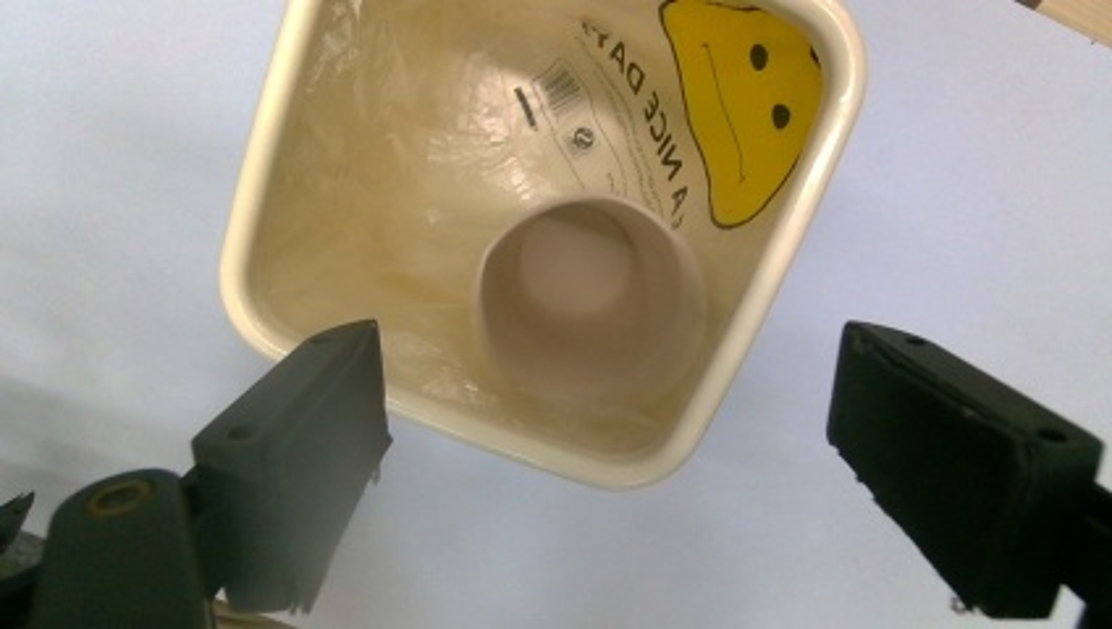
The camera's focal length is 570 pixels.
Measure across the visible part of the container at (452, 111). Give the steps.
Real span ~ 15.8 cm
Opposite edges: (257, 113), (789, 265)
Apparent span = sqrt((789 - 257)**2 + (265 - 113)**2) = 553 px
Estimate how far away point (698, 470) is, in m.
0.339
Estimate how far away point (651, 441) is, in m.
0.182
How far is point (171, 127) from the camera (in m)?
0.298
